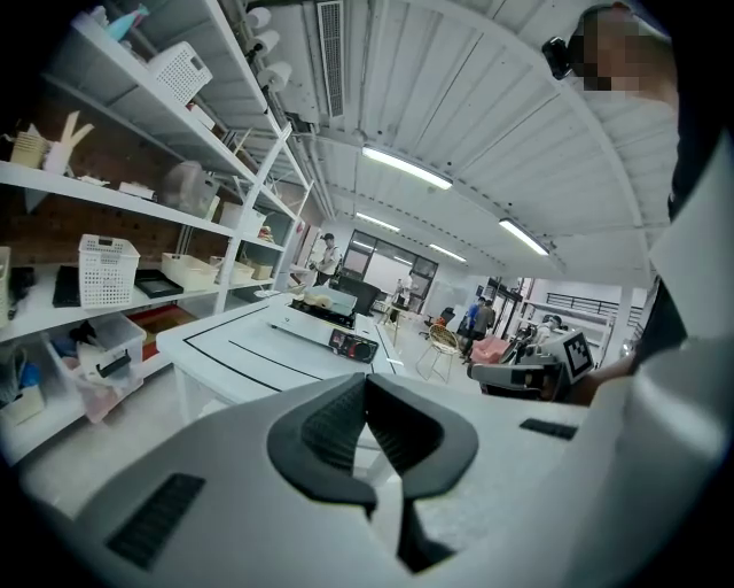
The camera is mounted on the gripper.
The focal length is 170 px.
**Tell me the distance from the viewpoint to point [486, 262]. [m]**
4.03

**How far is point [477, 147] located from the stove at [326, 334] in m?**
2.46

**What depth does the camera see the stove at [326, 334] at in m?**
0.47

**how far is it point [486, 262] to point [492, 233]
[m]**
1.19

**How far is point [351, 325] from me, looking through this camera in m?**
0.51

